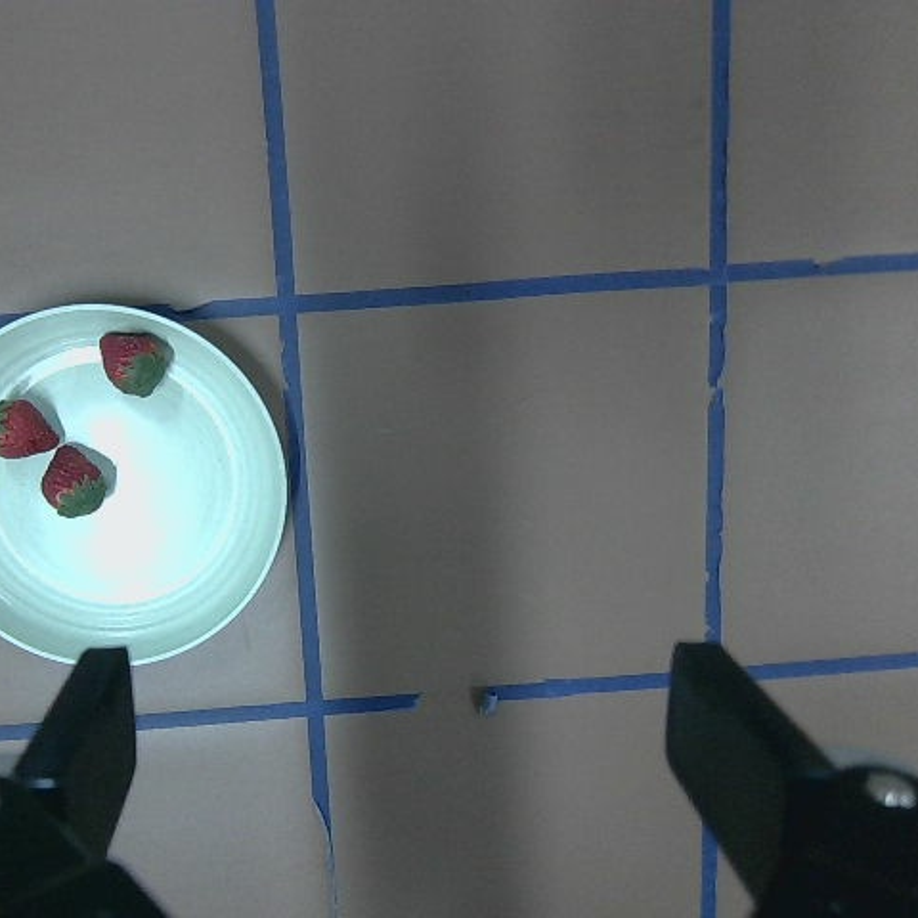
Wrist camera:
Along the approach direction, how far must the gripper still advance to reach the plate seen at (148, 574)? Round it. approximately 33 cm
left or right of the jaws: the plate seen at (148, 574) left
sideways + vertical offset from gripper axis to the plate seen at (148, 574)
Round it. left by 12 cm, then down by 10 cm
